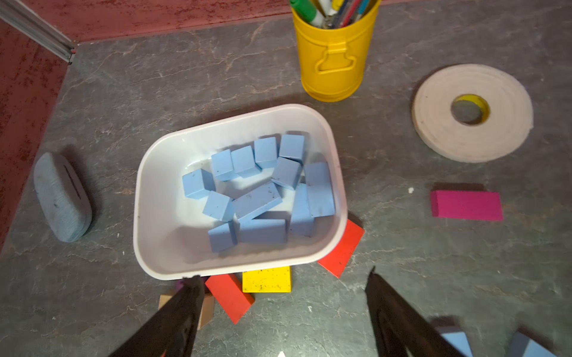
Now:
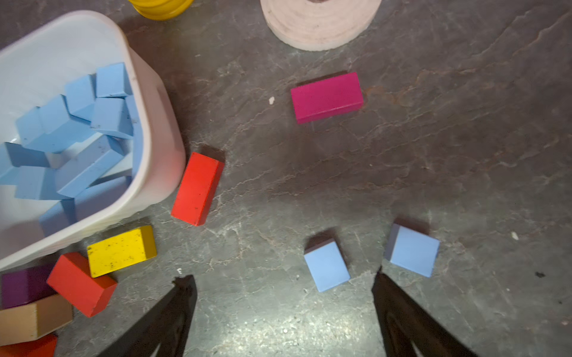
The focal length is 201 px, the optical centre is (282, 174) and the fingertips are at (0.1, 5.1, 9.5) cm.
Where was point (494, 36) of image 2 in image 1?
out of view
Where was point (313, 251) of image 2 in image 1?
[447, 333]
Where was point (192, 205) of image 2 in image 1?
[337, 260]
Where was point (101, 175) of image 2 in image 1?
[263, 212]
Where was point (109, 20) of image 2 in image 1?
[321, 117]
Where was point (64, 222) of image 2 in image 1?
[229, 240]
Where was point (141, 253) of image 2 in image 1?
[287, 286]
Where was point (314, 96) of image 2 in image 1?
[457, 202]
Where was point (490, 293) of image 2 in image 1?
out of view
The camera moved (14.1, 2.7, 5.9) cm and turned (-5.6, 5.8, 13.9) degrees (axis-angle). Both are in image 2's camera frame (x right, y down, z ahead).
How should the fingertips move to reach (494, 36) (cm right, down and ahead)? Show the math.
In image 1: out of view, so can't triangulate
Depth ≈ 17.9 cm
Right of the camera ≈ 19.0 cm
Down from the camera ≈ -11.5 cm
From the fingertips = (right, down, depth) - fingertips = (19.0, -11.5, 17.9) - (0.1, 5.1, 9.5) = (18.9, -16.6, 8.4) cm
If I closed now, would that point be between the fingertips? no
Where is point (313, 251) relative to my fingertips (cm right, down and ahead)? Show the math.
In image 1: (447, 333)
Lens distortion: small
With the camera's turn undone = (447, 333) rotated by (5.6, -5.8, -13.9) degrees = (434, 258)
Shift in x = 434 - 313 = 121 px
Pixels from centre = 434 - 282 = 152 px
Depth = (focal length * move right - pixels from centre * move ahead) / shift = (201 * 14.1 - 152 * 5.9) / 121 = (2834.1 - 896.8) / 121 = 1937.3 / 121 = 16.0 cm
Right of the camera ≈ 2.5 cm
Down from the camera ≈ 5.7 cm
From the fingertips = (right, down, depth) - fingertips = (2.5, 5.7, 16.0) - (0.1, 5.1, 9.5) = (2.4, 0.6, 6.5) cm
If I closed now, would that point be between the fingertips? no
